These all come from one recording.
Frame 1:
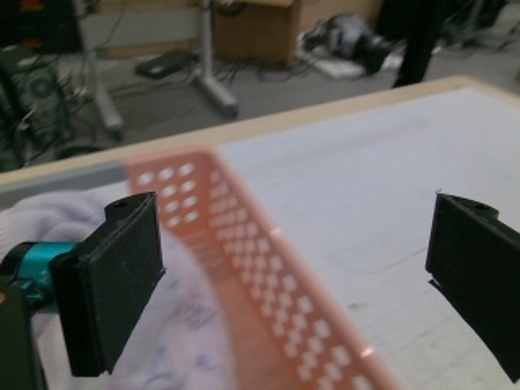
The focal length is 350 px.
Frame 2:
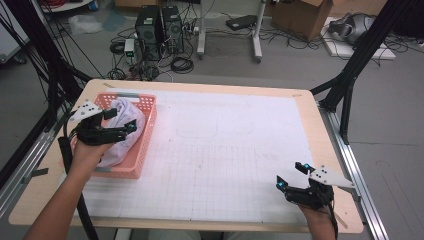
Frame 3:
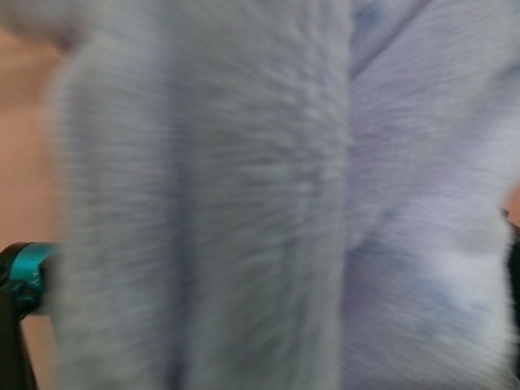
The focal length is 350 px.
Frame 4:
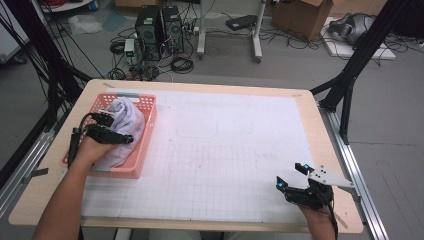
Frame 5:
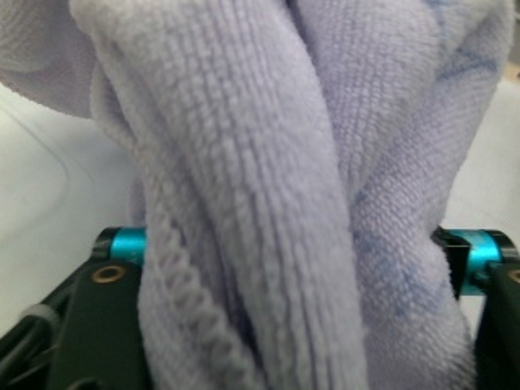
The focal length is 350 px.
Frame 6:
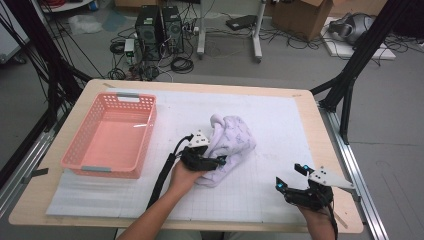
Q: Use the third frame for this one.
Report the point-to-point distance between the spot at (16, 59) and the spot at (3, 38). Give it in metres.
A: 0.01m
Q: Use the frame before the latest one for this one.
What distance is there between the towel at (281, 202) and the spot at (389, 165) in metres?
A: 0.03m
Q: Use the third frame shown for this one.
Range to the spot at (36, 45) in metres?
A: 0.14m
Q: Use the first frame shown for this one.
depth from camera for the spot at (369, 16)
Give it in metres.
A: 2.98m
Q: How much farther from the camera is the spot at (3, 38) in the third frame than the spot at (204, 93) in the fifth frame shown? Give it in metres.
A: 0.09m
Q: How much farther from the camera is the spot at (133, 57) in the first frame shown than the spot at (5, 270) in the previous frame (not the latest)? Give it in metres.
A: 2.19m
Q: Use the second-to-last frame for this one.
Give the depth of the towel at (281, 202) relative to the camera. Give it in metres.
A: 0.05m
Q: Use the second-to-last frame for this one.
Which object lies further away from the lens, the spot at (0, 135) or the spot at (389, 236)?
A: the spot at (0, 135)
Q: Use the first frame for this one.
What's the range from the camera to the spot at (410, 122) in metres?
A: 0.50m
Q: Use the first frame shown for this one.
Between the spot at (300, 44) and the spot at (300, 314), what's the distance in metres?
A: 2.68m
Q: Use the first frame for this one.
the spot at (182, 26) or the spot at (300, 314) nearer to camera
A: the spot at (300, 314)
